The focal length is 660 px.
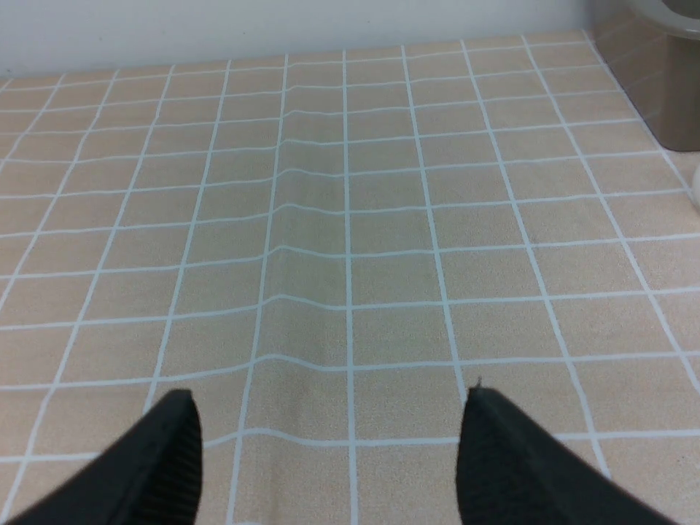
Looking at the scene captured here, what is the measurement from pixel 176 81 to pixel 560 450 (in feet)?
1.641

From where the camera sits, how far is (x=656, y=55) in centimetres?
38.4

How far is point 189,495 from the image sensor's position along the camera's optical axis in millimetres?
106

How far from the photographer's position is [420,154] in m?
0.430

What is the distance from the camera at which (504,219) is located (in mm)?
376

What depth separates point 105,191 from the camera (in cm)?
42.1

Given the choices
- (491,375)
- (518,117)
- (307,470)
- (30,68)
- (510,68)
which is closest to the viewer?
(307,470)

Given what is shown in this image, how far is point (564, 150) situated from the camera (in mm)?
422

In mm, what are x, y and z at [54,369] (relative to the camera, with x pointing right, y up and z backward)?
(-143, -52, -312)

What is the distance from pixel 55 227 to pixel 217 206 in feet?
0.328

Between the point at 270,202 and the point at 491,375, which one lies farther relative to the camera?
the point at 270,202

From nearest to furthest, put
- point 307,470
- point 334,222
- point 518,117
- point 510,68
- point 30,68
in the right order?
point 307,470
point 334,222
point 518,117
point 510,68
point 30,68

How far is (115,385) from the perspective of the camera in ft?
0.992

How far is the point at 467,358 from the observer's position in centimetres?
30.2

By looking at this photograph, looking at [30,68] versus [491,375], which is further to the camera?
[30,68]

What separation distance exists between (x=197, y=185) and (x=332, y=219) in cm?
9.8

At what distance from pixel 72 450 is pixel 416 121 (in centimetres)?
30.5

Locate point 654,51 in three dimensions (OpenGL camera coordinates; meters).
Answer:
(0.172, 0.119, -0.385)

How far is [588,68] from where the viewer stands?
0.498 metres

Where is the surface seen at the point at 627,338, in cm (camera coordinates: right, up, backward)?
(12.5, -3.5, -30.6)

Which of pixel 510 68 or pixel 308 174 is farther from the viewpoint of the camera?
pixel 510 68

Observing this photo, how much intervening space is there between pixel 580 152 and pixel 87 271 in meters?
0.305

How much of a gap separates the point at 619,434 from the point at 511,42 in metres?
0.367
